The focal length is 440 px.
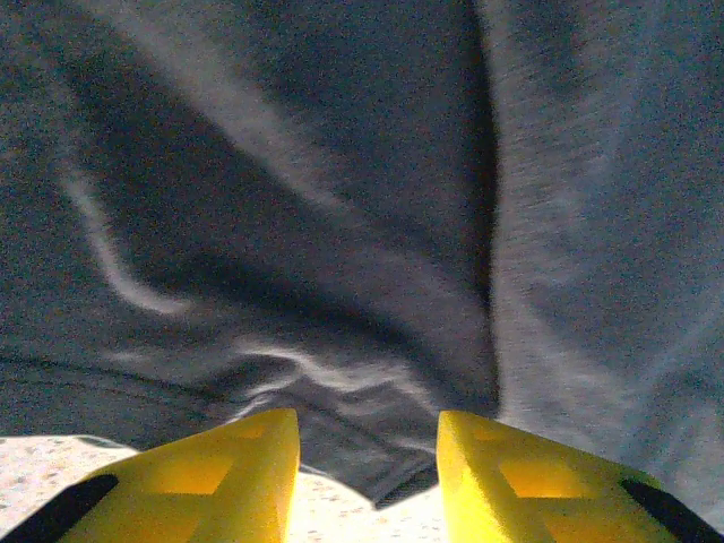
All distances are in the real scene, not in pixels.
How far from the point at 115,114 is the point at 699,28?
15.9 cm

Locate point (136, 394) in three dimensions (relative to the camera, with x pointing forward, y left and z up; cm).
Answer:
(13.3, 6.9, -3.8)

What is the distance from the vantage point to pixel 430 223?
133 mm

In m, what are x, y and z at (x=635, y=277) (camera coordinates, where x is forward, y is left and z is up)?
(0.162, -0.101, -0.003)

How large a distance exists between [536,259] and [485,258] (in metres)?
0.019

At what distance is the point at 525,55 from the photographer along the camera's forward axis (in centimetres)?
11.9

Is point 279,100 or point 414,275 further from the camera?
point 414,275

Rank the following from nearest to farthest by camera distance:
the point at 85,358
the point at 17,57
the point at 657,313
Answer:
the point at 17,57, the point at 85,358, the point at 657,313

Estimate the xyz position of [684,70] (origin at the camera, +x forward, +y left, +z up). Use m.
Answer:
(0.130, -0.096, 0.060)

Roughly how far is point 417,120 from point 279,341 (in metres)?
0.077

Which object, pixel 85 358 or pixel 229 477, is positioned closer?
pixel 229 477

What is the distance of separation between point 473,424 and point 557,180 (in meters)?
0.089

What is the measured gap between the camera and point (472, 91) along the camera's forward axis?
0.119 m

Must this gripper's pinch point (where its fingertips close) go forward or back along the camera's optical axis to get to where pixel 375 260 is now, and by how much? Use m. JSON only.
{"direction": "forward", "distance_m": 0.041}

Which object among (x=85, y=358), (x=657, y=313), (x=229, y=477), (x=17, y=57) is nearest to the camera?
(x=229, y=477)

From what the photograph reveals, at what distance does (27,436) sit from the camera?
130 millimetres

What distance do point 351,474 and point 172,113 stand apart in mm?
139

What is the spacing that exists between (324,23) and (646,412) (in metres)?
0.208

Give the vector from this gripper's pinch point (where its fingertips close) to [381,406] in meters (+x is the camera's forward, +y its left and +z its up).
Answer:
(0.065, -0.006, -0.015)

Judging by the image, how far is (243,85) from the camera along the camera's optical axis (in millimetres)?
106

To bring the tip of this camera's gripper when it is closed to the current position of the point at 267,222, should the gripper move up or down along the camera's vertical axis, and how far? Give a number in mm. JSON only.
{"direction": "up", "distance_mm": 48}

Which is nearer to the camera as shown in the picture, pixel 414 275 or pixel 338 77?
pixel 338 77

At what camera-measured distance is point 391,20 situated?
10.8cm

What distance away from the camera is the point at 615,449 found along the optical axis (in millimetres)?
201

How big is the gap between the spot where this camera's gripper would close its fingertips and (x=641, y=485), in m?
0.050

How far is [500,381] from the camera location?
0.547ft

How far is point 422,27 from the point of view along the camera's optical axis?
4.32 inches
